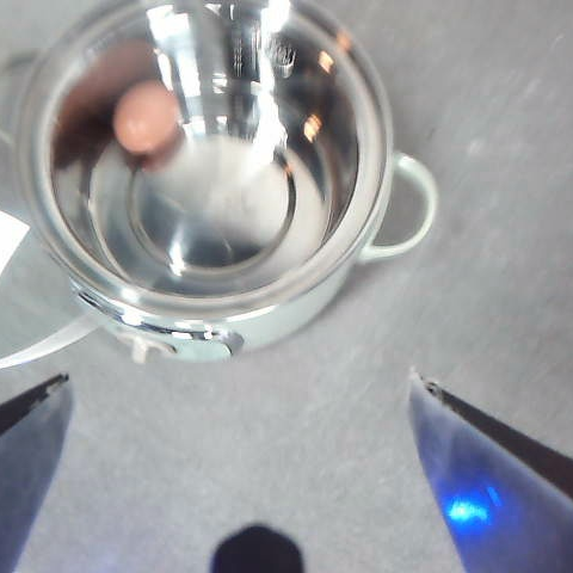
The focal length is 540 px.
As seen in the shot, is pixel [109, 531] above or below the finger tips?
below

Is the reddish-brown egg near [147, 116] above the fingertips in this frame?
yes

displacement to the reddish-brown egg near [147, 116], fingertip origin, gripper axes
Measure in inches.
left: 3.0, up: 1.8 and forward: 11.8

